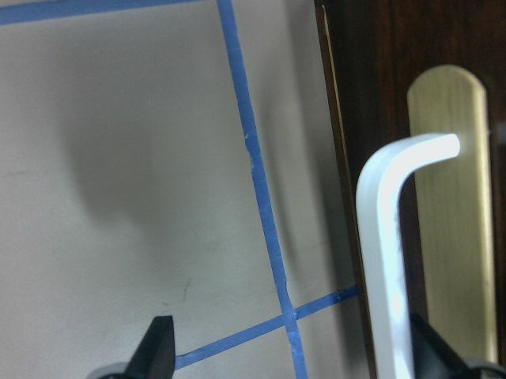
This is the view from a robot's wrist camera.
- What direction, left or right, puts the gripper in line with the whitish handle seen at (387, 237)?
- Right.
